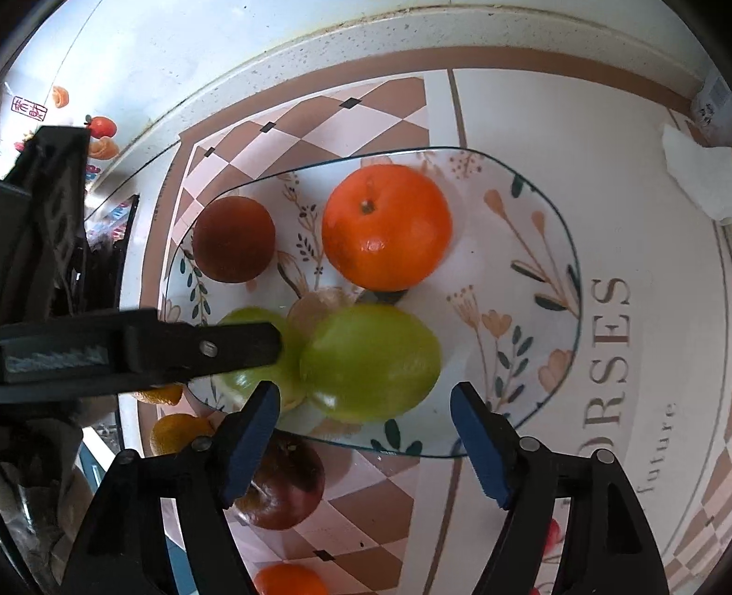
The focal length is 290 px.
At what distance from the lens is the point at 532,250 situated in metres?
0.128

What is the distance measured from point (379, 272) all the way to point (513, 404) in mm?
88

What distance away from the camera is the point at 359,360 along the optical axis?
110 millimetres

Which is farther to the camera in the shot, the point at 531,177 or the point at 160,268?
the point at 160,268

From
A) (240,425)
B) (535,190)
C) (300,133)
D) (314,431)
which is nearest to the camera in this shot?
(240,425)

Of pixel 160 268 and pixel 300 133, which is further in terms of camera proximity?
pixel 160 268

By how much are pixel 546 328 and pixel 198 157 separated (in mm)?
359

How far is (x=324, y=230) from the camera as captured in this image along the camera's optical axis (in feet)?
0.434

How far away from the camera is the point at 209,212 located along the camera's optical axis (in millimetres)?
149

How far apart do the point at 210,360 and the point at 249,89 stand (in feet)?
0.965

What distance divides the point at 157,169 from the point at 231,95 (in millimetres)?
170

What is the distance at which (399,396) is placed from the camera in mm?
110

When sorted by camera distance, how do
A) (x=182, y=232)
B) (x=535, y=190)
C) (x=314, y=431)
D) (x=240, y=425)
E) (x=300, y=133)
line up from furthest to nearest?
(x=182, y=232), (x=300, y=133), (x=314, y=431), (x=535, y=190), (x=240, y=425)

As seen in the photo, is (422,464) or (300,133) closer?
(422,464)

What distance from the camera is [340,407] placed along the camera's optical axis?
0.370ft

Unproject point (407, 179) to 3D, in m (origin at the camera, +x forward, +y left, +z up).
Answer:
(0.116, -0.018, 0.051)

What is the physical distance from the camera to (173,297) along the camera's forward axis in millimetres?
199

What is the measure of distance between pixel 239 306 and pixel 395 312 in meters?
0.126

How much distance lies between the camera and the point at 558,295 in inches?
4.55

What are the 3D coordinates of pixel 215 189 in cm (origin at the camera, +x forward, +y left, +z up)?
(23.7, 14.4, 10.6)

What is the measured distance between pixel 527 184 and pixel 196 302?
24.2 cm

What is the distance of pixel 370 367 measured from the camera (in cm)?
10.9

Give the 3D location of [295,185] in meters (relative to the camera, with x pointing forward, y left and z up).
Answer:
(0.174, 0.046, 0.073)
